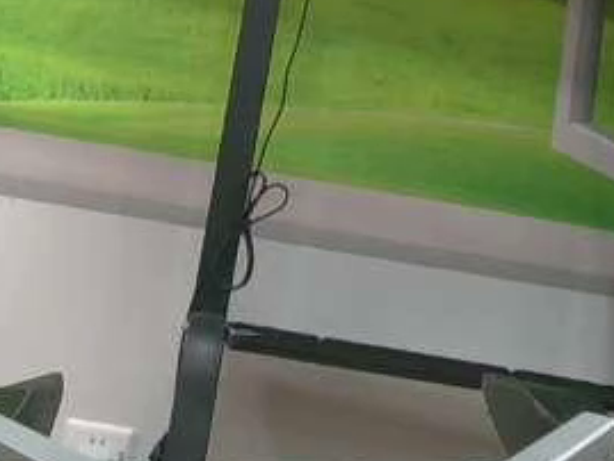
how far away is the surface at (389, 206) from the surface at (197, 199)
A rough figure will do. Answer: ~244 millimetres
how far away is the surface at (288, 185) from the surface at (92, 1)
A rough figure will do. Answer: ~344 millimetres
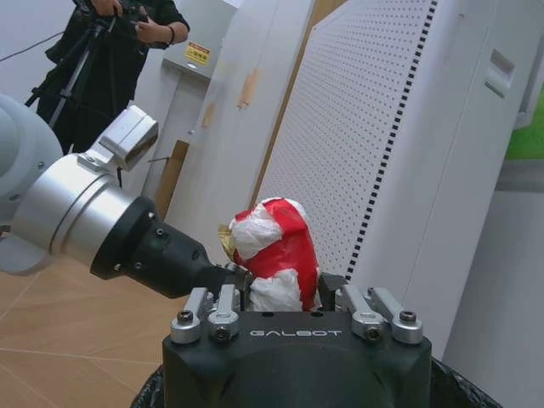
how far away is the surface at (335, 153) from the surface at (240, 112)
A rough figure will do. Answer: ~846 millimetres
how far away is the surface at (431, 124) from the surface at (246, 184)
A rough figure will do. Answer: ~697 millimetres
